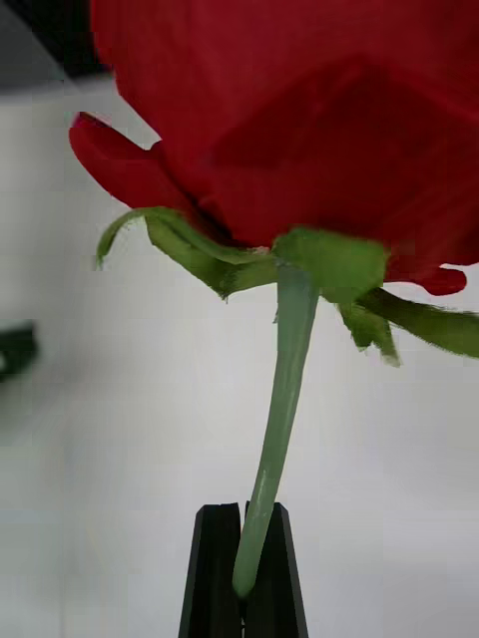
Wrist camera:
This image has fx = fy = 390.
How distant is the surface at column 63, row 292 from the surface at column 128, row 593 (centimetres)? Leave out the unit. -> 19.2
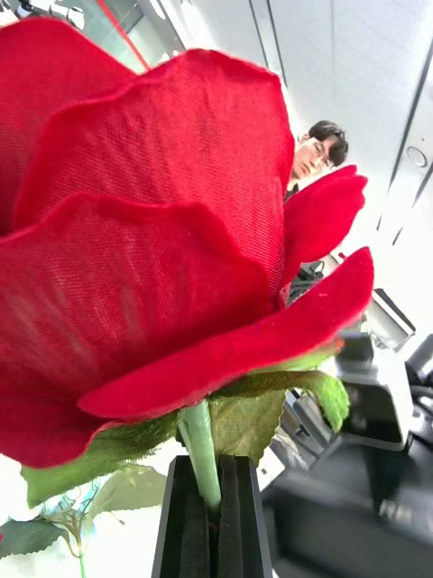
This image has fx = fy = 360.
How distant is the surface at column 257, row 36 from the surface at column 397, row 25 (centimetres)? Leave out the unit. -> 199.8
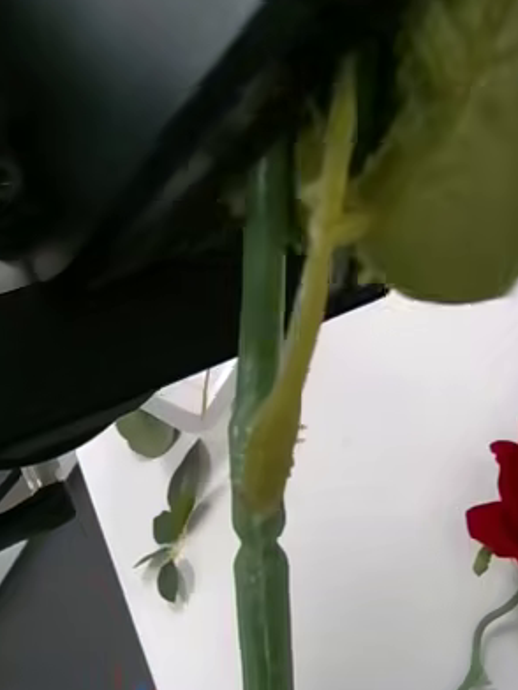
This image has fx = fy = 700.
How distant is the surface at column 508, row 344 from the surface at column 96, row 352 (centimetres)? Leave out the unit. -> 39.2
